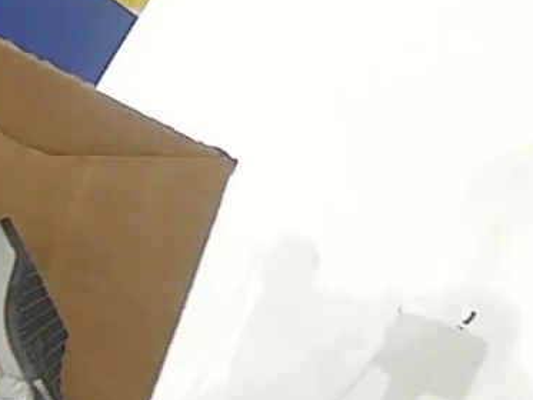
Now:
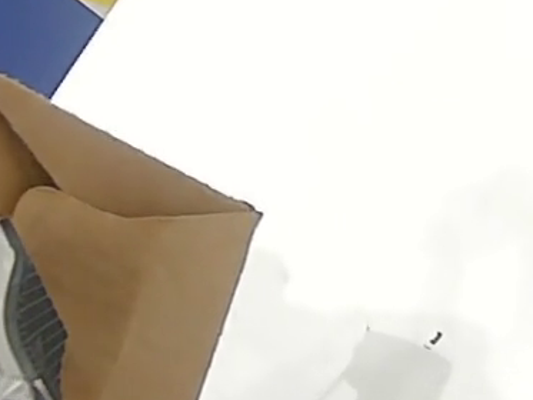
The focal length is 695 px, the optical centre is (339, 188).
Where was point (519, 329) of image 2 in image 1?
out of view
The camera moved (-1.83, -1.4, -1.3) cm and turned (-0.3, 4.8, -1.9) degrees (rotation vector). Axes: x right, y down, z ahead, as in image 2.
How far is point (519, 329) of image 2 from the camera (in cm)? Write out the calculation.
In image 1: out of view, so can't triangulate
Estimated depth: about 36.3 cm
